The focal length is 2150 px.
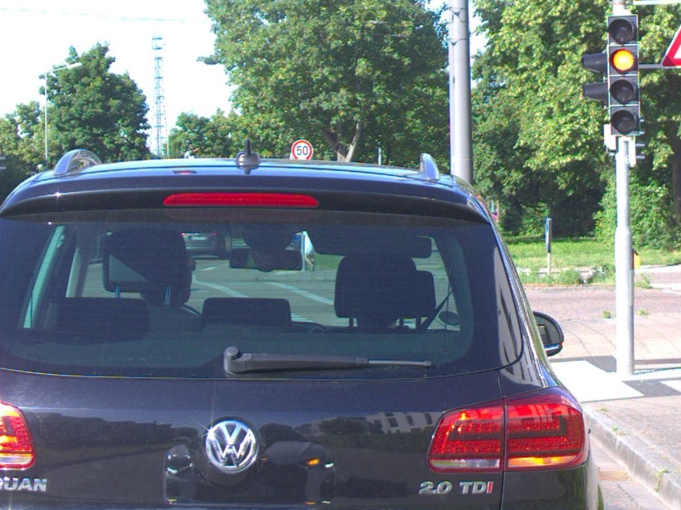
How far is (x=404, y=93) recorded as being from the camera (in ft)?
222

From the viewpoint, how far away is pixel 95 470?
4.75 meters

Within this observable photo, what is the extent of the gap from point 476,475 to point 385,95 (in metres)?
63.0

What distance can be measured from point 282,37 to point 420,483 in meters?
62.7

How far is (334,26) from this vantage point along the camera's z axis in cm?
6631

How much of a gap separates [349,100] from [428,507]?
205ft

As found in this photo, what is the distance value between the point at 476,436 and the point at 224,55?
215 feet

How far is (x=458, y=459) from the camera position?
188 inches

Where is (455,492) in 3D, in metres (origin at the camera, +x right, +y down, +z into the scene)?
(0.25, 0.52, 4.72)

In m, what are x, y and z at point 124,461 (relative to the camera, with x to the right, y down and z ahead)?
(-0.47, 0.45, 4.70)

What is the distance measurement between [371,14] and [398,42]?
137 cm

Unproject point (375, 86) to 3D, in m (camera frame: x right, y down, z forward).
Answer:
(1.13, -5.34, 68.59)

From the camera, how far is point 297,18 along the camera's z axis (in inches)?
2644

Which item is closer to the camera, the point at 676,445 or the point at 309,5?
the point at 676,445

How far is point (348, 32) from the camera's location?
217ft

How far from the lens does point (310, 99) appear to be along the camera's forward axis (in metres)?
68.3

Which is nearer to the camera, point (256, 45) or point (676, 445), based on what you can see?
point (676, 445)

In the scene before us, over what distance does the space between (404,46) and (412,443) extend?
2471 inches

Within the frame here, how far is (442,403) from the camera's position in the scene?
15.4 ft

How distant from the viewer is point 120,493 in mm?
4628
